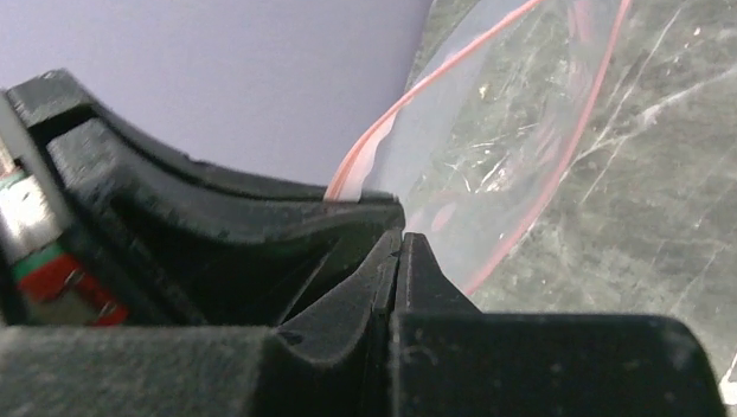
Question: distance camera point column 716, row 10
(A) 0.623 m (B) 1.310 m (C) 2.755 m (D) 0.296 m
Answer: D

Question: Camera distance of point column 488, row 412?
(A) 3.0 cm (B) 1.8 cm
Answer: A

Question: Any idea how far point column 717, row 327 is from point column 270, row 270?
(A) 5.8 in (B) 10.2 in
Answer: B

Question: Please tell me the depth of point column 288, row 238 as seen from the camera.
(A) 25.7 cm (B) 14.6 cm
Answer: B

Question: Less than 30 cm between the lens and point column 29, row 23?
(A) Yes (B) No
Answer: B

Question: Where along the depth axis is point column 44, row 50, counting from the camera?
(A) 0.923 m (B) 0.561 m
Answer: B

